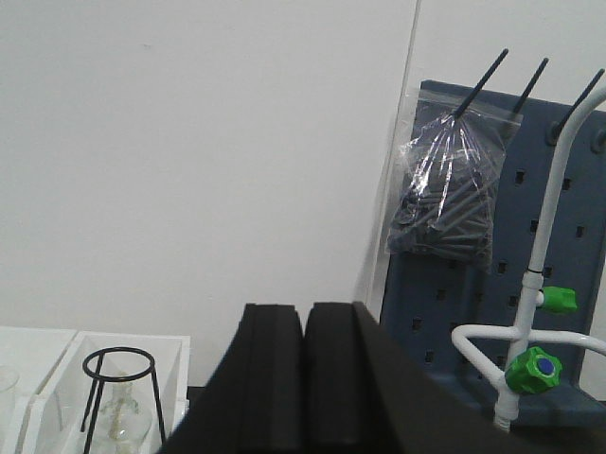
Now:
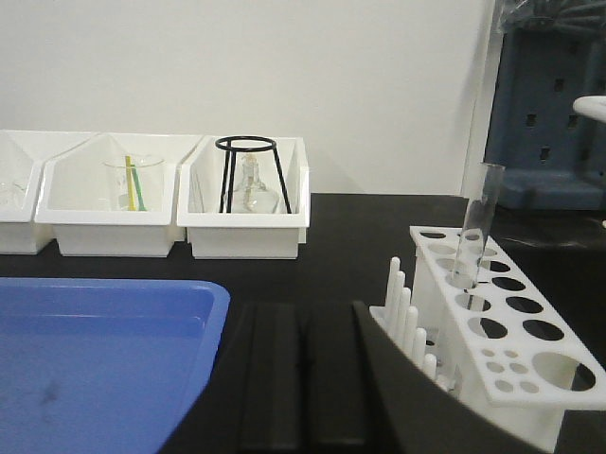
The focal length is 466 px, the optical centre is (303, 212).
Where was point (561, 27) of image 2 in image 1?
[440, 253]
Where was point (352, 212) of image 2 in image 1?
hidden
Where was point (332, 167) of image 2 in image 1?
hidden
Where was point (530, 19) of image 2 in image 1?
[413, 246]
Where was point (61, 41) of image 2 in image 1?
out of view
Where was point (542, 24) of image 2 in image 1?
[423, 250]
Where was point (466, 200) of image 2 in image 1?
hidden
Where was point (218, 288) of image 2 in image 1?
out of view
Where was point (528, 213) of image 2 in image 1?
hidden
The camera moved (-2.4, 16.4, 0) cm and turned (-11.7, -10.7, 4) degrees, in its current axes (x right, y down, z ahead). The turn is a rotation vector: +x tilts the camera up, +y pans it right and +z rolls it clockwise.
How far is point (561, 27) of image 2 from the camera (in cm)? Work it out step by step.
Match in image 1: (440, 253)
Lens distortion: small
With the camera's turn undone = (440, 253) rotated by (11.7, 10.7, -4) degrees = (542, 143)
Shift in y = 143 - 27 = 116 px
Pixels from centre = 143 - 212 = -69 px
Depth = (focal length * move down - pixels from centre * move ahead) / shift = (466 * 16.4 - (-69) * 0) / 116 = (7642.4 - 0) / 116 = 7642.4 / 116 = 65.9 cm
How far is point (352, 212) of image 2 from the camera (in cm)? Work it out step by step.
Match in image 1: hidden, so can't triangulate
Depth by eye ≈ 75.0 cm
